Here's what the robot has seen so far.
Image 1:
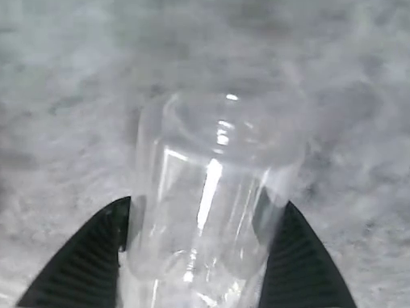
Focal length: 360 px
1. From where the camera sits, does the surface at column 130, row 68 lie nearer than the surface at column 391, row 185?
yep
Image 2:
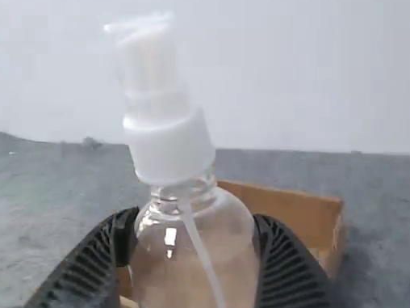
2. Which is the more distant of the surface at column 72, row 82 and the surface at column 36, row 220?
the surface at column 72, row 82
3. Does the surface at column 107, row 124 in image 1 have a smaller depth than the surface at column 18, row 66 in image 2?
yep
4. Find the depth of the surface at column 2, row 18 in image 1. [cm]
10.8 cm
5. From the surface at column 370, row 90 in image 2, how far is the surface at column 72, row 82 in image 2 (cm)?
43.3 cm
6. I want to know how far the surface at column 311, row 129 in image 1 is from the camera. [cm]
12.5 cm
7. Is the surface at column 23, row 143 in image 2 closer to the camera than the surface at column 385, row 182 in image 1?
nope
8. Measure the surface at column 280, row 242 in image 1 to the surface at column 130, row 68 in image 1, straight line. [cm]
7.0 cm
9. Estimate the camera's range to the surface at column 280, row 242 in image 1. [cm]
10.7 cm
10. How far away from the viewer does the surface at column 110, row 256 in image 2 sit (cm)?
9.7 cm
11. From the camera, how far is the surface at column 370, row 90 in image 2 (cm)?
42.3 cm
